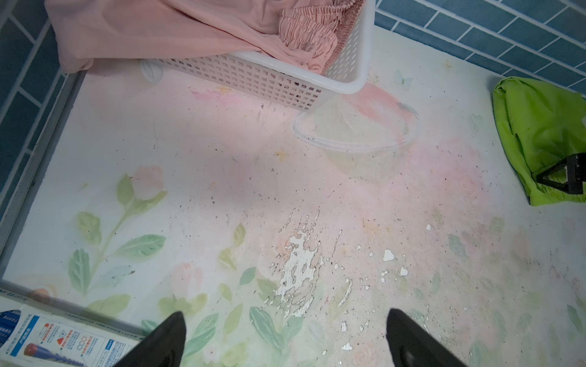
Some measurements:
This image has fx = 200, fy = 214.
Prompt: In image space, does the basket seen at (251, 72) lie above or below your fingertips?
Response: above

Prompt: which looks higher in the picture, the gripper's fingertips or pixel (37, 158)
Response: pixel (37, 158)

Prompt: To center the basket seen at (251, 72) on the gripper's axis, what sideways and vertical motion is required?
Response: left: 4.1 centimetres; up: 10.7 centimetres

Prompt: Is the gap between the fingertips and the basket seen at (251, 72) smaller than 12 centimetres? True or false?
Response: false

